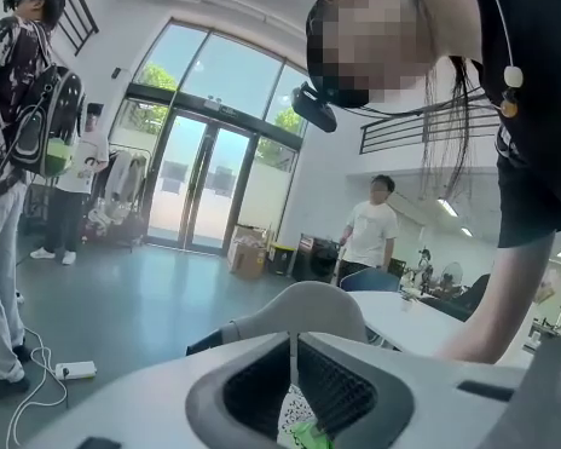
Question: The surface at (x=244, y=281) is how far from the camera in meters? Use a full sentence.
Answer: The range from the camera to the surface at (x=244, y=281) is 2.43 meters.

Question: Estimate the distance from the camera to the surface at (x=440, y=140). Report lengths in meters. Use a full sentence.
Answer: The z-distance from the camera to the surface at (x=440, y=140) is 2.07 meters.

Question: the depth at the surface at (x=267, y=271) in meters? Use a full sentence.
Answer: Measured from the camera, the surface at (x=267, y=271) is 3.08 meters away.

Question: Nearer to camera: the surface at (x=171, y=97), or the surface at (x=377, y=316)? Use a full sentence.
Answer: Between the surface at (x=171, y=97) and the surface at (x=377, y=316), the one closer to the camera is the surface at (x=377, y=316).

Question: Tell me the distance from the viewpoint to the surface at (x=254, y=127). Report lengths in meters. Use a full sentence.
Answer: Along the camera's viewing axis, the surface at (x=254, y=127) is 3.19 meters out.

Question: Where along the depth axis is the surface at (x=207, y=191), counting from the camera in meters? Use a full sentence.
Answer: In this image, the depth of the surface at (x=207, y=191) is roughly 3.07 meters.

